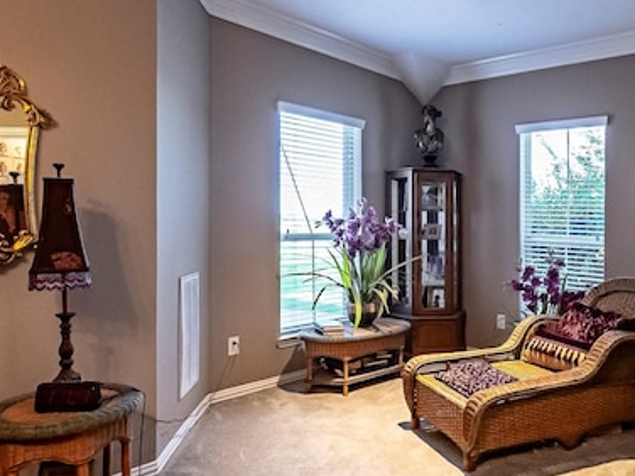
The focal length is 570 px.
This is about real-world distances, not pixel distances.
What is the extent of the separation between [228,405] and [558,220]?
9.68 ft

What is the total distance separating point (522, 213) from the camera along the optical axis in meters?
4.76

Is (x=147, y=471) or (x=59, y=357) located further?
(x=147, y=471)

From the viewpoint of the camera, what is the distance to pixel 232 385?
160 inches

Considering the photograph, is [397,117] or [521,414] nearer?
[521,414]

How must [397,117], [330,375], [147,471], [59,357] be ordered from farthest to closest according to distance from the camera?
[397,117] > [330,375] > [147,471] > [59,357]

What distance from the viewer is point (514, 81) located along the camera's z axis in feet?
15.8

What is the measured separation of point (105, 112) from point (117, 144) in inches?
5.6

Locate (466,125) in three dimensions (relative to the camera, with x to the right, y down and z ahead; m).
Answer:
(1.37, -1.02, 5.12)

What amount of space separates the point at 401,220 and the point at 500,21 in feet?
5.78

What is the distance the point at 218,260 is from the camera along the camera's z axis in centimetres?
396

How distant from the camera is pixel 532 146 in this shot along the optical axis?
15.6 feet

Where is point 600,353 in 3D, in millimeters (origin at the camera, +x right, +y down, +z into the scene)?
(1530, 627, 2927)

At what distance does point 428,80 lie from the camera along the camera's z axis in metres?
5.10

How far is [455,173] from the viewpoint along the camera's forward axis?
4887 mm

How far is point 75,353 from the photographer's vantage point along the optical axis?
2589 mm

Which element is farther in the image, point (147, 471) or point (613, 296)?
point (613, 296)

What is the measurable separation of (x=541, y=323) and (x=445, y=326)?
1.19m

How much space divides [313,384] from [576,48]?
3320 mm

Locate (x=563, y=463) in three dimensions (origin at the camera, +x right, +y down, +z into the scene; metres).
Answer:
(1.25, 1.15, 2.77)

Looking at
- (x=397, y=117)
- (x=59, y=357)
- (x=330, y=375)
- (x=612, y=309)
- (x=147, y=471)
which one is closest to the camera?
(x=59, y=357)

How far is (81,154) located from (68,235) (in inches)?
21.6

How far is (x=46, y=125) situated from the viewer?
8.18 ft
